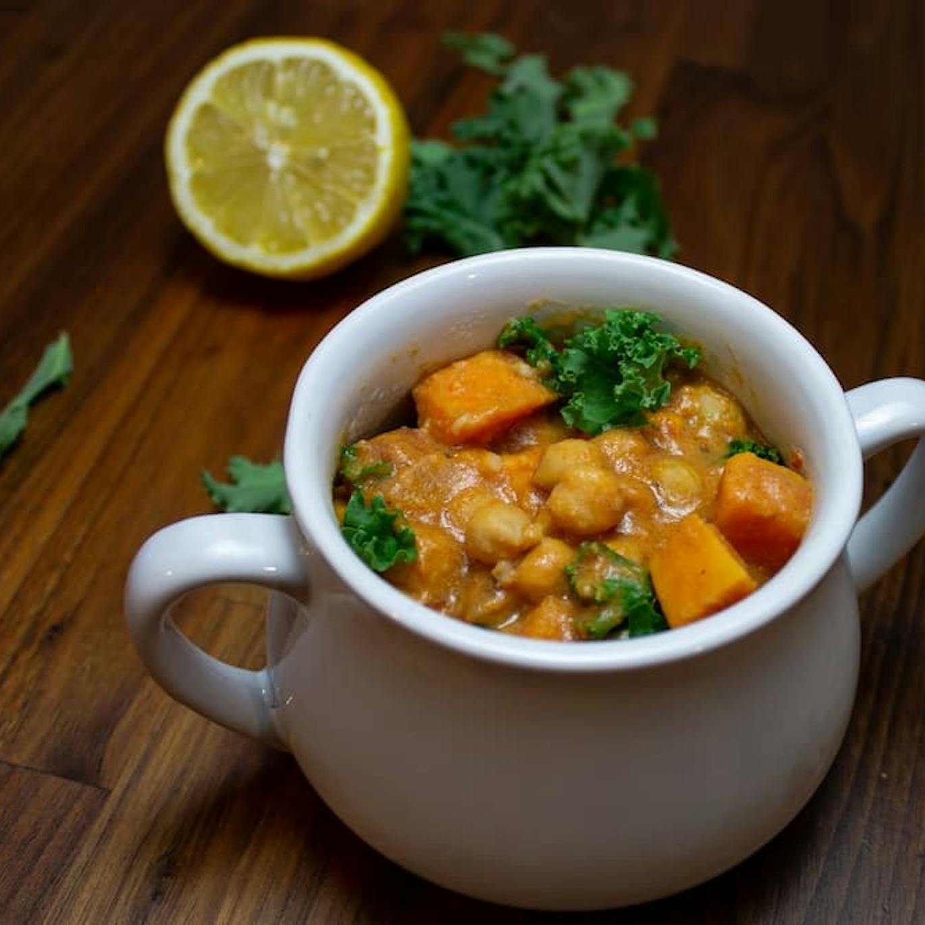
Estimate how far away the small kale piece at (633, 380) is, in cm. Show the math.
Edges: (658, 318), (571, 428)
True size ≈ 2.7 cm
Apparent size = sqrt((658 - 571)^2 + (428 - 318)^2) = 140 px
Focal length ≈ 2480 px
Depth = focal length * true size / apparent size = 2480 * 2.7 / 140 = 47.8 cm
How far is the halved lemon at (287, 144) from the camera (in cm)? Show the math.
Edges: (163, 156), (409, 156)
True size ≈ 6.0 cm
Apparent size = 409 - 163 = 246 px
Depth = focal length * true size / apparent size = 2480 * 6.0 / 246 = 60.5 cm
